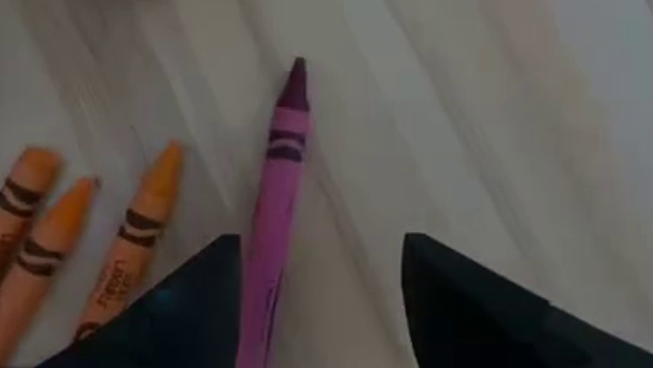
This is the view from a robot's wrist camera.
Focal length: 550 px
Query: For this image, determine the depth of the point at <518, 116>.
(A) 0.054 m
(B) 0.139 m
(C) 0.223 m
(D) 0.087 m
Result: (B)
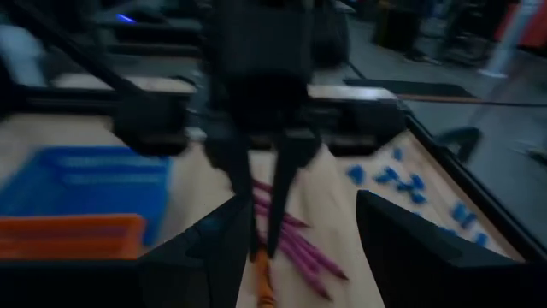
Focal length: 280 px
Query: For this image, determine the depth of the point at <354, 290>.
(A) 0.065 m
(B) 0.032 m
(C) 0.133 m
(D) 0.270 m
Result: (D)
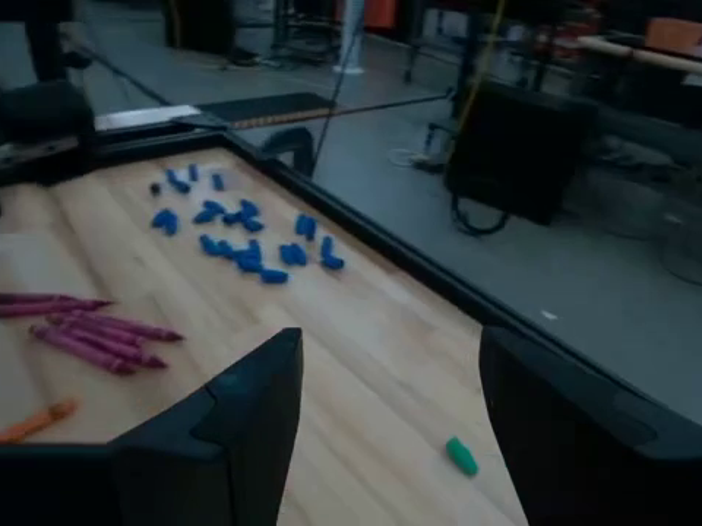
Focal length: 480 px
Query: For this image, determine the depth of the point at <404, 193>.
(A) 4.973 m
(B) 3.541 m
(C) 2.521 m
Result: (C)
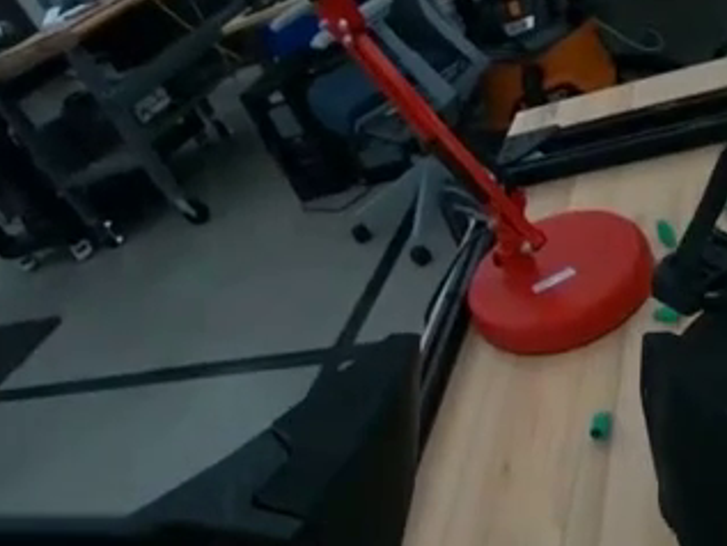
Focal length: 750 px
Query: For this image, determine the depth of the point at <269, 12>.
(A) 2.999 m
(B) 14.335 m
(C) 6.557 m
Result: (A)
